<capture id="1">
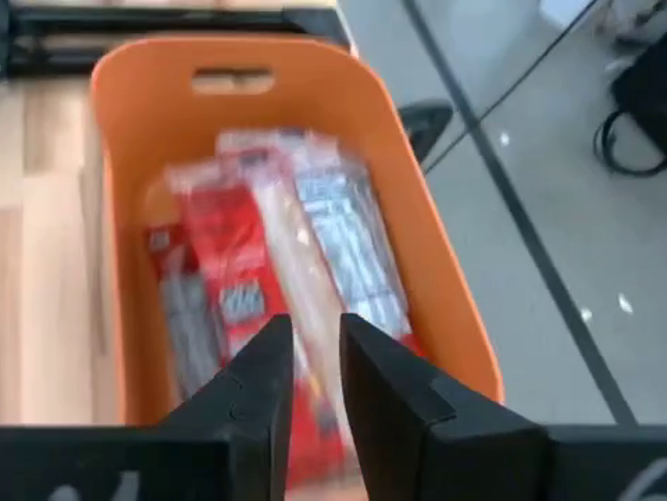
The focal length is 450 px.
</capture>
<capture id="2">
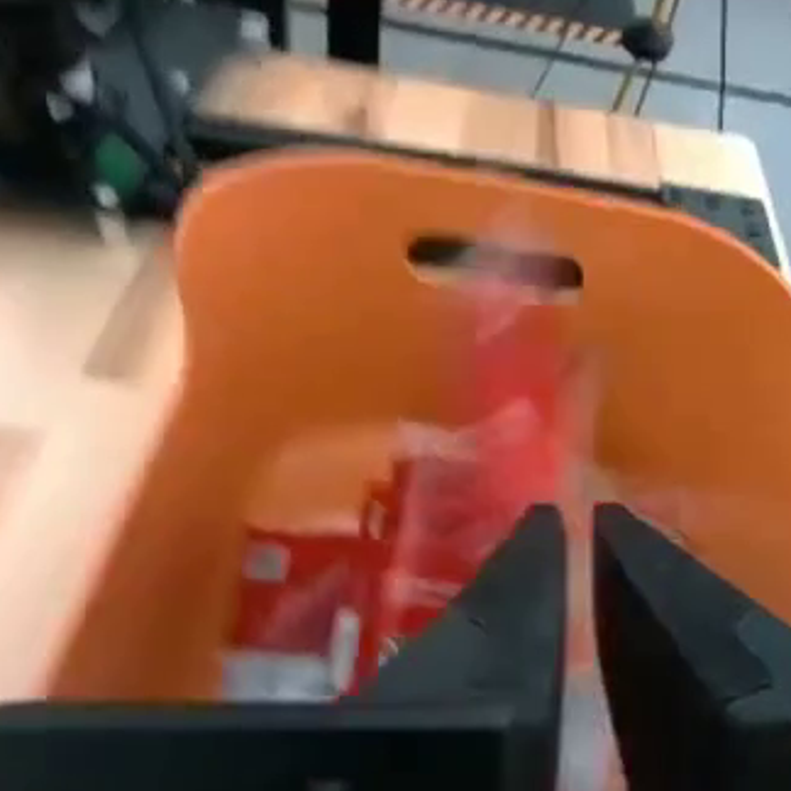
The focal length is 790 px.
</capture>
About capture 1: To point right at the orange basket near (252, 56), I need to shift 3cm left and 7cm up.
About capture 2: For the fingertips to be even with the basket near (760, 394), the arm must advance 13cm.
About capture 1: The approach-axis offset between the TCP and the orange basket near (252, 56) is 24cm.
